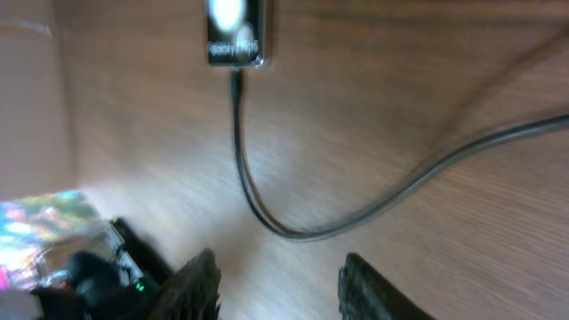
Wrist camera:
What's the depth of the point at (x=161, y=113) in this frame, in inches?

Approximately 13.4in.

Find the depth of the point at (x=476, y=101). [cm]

Estimated at 12.5cm.

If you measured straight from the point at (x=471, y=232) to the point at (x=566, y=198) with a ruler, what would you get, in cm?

I'd say 3.7cm.

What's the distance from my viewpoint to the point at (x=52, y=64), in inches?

That's 27.0in.

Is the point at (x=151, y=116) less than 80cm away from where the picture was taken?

Yes.

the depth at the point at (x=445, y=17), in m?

Its depth is about 0.128m.

